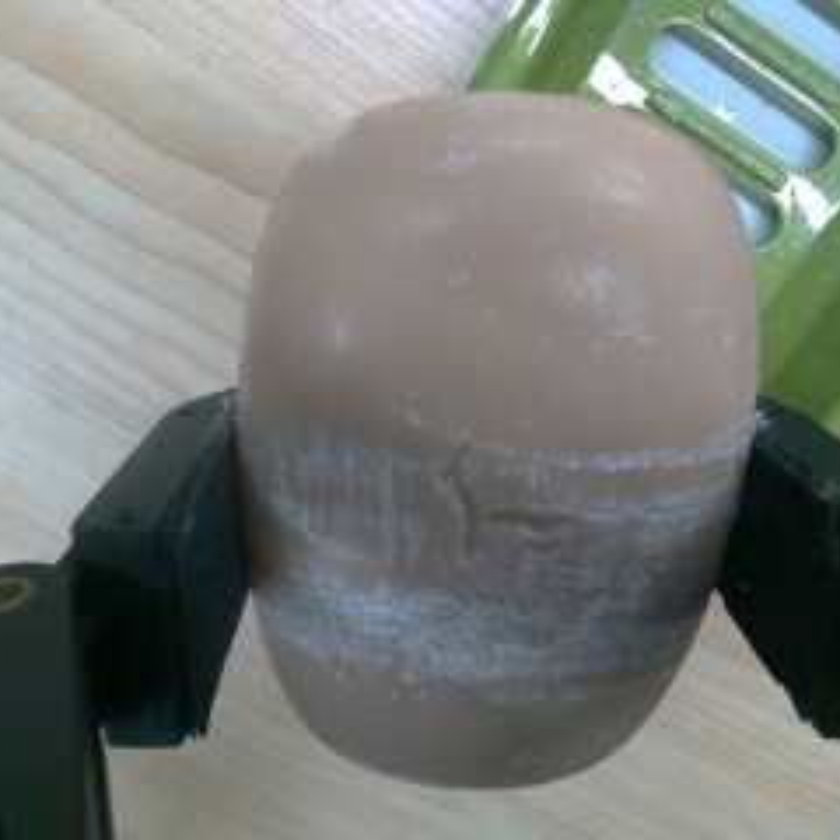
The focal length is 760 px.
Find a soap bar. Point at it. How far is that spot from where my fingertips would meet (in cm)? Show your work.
Where the fingertips would meet: pixel (492, 463), depth: about 11.2 cm
Soap bar: pixel (498, 369), depth: about 6.9 cm
Forward = object depth - fingertip depth = 6.9 - 11.2 = -4.3 cm
Right of the fingertips: about -0.3 cm
Down from the fingertips: about -1.1 cm
Straight-line distance = sqrt(forward^2 + right^2 + down^2) = sqrt((-4.3)^2 + (-0.3)^2 + (-1.1)^2) = 4.4 cm
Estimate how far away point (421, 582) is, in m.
0.077
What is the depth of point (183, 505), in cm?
7.2
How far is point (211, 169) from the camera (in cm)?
16.2
